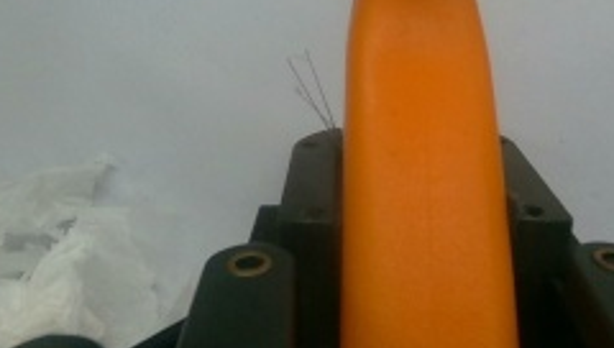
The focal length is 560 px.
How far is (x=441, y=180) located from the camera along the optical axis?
0.255 ft

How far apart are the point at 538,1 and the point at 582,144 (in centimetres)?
7.0

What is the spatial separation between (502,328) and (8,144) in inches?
7.61

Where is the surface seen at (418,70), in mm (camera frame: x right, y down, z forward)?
(18, -16, 86)

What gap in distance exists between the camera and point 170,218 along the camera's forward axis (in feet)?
0.595

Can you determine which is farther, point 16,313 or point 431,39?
point 16,313

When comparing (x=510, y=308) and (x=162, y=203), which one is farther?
(x=162, y=203)

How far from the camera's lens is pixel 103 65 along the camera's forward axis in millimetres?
223

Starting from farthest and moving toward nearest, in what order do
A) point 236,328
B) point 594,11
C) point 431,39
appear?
point 594,11 > point 431,39 > point 236,328

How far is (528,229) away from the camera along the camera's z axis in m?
0.077

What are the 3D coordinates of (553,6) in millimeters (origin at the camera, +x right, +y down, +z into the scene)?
(99, -67, 211)

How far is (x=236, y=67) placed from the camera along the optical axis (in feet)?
0.702

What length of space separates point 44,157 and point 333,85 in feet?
0.346

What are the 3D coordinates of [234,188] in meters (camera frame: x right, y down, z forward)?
(-0.023, 0.004, 0.185)

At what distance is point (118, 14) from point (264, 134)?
0.314ft

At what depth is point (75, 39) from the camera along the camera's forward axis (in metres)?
0.234

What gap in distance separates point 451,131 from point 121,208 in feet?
0.440

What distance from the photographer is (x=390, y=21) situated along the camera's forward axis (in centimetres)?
9.0

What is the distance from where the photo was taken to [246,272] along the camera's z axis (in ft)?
0.238

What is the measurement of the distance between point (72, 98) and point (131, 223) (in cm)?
6.5

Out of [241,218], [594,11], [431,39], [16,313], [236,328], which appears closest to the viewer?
[236,328]

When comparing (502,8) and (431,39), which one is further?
(502,8)

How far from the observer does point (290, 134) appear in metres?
0.194
